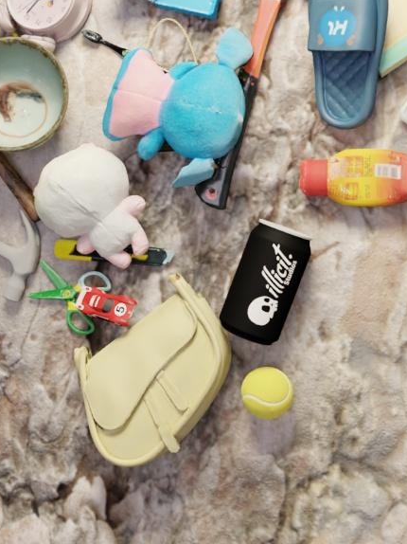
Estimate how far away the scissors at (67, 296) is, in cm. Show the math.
Edges: (40, 259), (92, 333)
Physical size parallel to the image plane ~ 12.7 cm
Size in pixels = sqrt((92 - 40)**2 + (333 - 259)**2) = 90 px
Focal length ~ 870 px
Distance = focal length * physical size / size in pixels = 870 * 12.7 / 90 = 122.8 cm
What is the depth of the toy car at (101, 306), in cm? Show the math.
Edges: (76, 297), (132, 313)
Physical size parallel to the image plane ~ 7.9 cm
Size in pixels = sqrt((132 - 76)**2 + (313 - 297)**2) = 58 px
Distance = focal length * physical size / size in pixels = 870 * 7.9 / 58 = 118.5 cm
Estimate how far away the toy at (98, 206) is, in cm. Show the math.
Edges: (43, 168), (148, 248)
Physical size parallel to the image plane ~ 17.9 cm
Size in pixels = sqrt((148 - 43)**2 + (248 - 168)**2) = 132 px
Distance = focal length * physical size / size in pixels = 870 * 17.9 / 132 = 118.0 cm
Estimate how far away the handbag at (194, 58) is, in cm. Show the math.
Edges: (151, 27), (170, 150)
Physical size parallel to the image plane ~ 17.0 cm
Size in pixels = sqrt((170 - 151)**2 + (150 - 27)**2) = 124 px
Distance = focal length * physical size / size in pixels = 870 * 17.0 / 124 = 119.3 cm
